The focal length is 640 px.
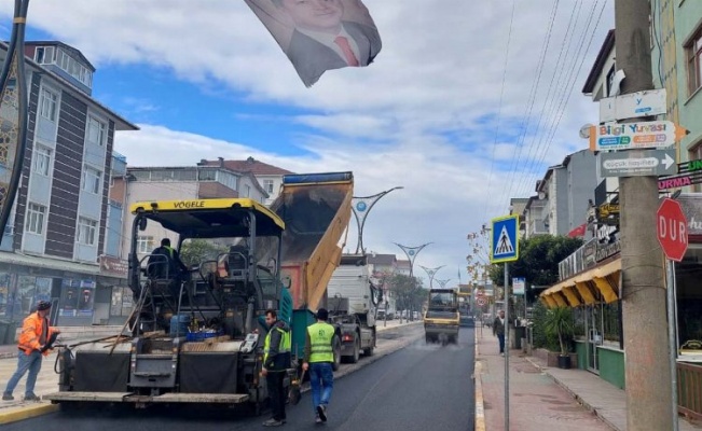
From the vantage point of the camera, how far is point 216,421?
935cm

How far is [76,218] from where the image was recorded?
36.2 meters

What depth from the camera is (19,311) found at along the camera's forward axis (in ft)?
99.5

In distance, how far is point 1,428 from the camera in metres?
8.45

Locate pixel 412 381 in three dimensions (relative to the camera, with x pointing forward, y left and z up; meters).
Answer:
(15.52, -1.49, -4.04)

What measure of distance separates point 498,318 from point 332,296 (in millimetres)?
10030

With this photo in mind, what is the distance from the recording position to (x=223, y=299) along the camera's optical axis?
1045 centimetres

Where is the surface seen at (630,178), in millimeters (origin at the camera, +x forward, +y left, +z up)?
(5652, -2468, 329)

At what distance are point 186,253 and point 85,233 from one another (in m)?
28.9

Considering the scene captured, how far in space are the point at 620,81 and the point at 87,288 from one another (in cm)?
3684

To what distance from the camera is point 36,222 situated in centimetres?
3262

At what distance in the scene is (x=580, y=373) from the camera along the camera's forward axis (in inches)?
677

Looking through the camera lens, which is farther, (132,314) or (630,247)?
(132,314)

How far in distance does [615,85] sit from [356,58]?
343cm

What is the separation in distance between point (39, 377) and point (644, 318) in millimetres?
13284

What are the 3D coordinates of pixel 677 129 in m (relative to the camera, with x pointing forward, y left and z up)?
(5.63, -2.87, 0.75)

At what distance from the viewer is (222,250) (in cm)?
1114

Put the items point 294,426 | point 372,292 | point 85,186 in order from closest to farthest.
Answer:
point 294,426 < point 372,292 < point 85,186

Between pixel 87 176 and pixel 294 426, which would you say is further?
pixel 87 176

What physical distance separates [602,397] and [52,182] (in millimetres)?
30197

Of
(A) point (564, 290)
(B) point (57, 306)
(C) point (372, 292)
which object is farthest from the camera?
(B) point (57, 306)

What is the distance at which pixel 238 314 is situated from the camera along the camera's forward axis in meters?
10.5

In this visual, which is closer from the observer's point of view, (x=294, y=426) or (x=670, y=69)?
(x=294, y=426)
